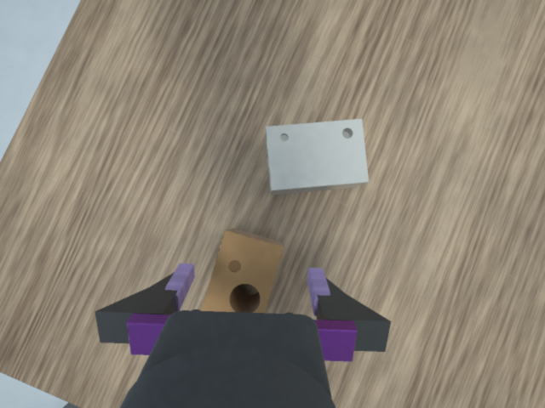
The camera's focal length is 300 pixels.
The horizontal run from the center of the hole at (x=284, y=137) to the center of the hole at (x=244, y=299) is 123 mm.
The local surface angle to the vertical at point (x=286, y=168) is 90 degrees.
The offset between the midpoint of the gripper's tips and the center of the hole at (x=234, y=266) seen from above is 15 mm.
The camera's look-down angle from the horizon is 87 degrees.
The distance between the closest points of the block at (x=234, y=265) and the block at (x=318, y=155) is 38 mm.
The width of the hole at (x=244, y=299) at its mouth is 21 mm.
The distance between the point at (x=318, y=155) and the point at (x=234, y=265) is 104 mm.
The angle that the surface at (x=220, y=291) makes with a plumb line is 90 degrees.
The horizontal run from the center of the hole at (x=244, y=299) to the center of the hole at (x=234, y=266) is 24 mm.
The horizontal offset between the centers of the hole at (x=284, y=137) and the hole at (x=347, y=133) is 49 mm.
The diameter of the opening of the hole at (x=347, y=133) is 8 mm.
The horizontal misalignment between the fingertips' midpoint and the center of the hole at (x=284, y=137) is 95 mm.
